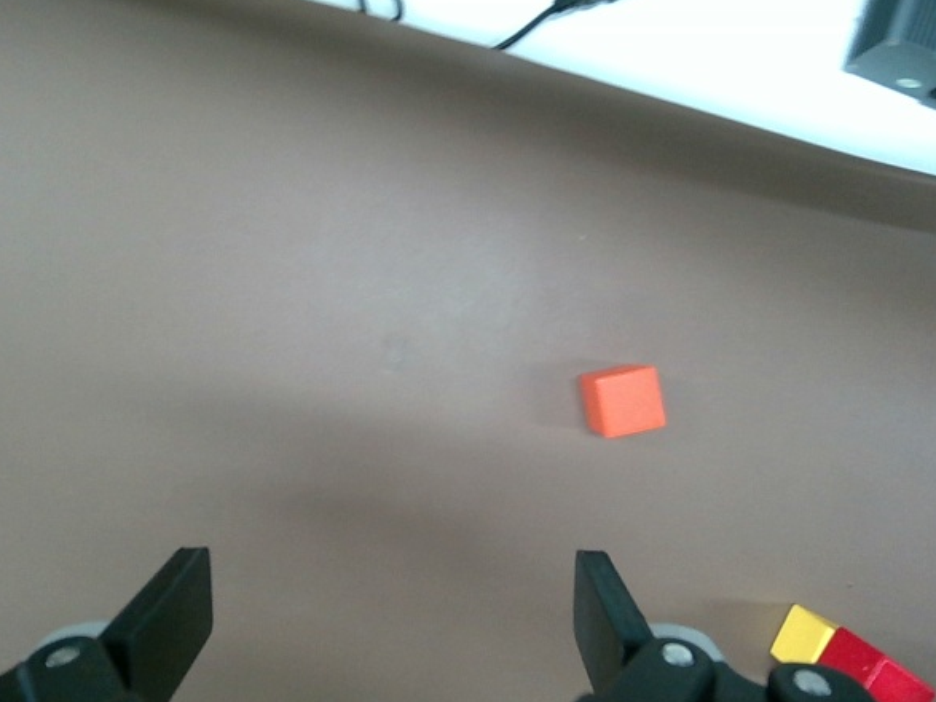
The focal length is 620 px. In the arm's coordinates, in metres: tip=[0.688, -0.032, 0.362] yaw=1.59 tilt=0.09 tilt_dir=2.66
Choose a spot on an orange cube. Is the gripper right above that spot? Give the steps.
Orange cube: at (622, 396)
Going straight down, the gripper lands at: (405, 398)
Error right in the image ≈ 0.175 m
Error up in the image ≈ 0.003 m
Image right, in the arm's axes = (cos(yaw), sin(yaw)) = (cos(1.59), sin(1.59)) = (-0.019, 1.000)
Image up, in the arm's axes = (-sin(yaw), cos(yaw)) = (-1.000, -0.019)
Move = error right × image right + error up × image up = 0.175 × (-0.019, 1.000) + 0.003 × (-1.000, -0.019) = (-0.006, 0.175) m
New position = tip + move = (0.688, -0.032) + (-0.006, 0.175) = (0.682, 0.143) m
Length of the move = √((-0.006)² + 0.175²) = 0.175 m
Lined up (within 0.02 m)? 0.175 ≥ 0.02, so no
